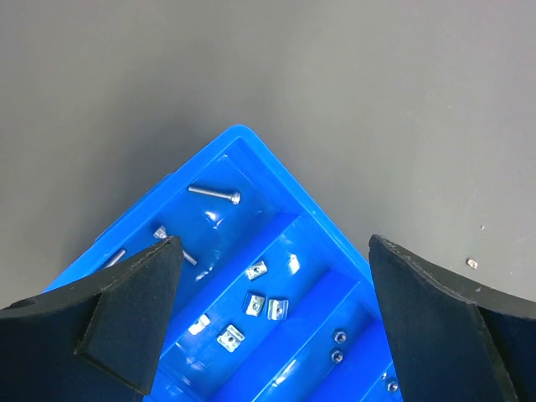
How much lateral travel brings the tool tip in line with the tiny silver nut near 339,337? [centimetres] No need to be exact. Return JSON. Use signs: + is right.
Answer: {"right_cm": 7}
What is the projected distance from the fingertips to the tiny silver nut near 339,337 along the approach direction? [centimetres] No need to be exact. Return JSON.
Answer: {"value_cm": 3}
Camera distance of the blue tray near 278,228? [centimetres] No need to be exact. Return JSON.
Answer: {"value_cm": 29}
